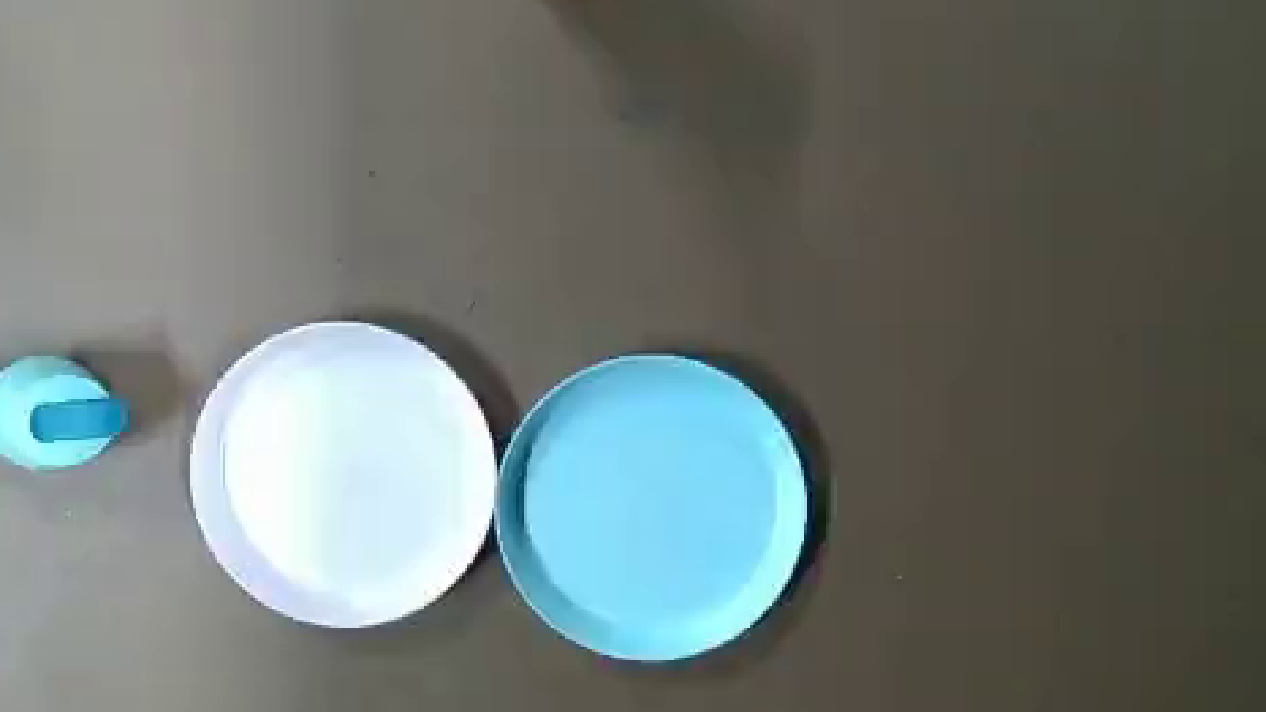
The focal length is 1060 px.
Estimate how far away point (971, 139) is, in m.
0.613
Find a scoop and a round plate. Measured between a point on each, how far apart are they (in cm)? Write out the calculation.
Scoop: pixel (31, 411), depth ≈ 57.8 cm
Round plate: pixel (650, 506), depth ≈ 63.5 cm
Gap across the image ≈ 35.2 cm
Depth gap = 63.5 - 57.8 = 5.7 cm
Total distance = sqrt(gap across the image^2 + depth gap^2) = sqrt(35.2^2 + 5.7^2) = 35.7 cm
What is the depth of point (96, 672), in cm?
66.1
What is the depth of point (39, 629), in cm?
66.0
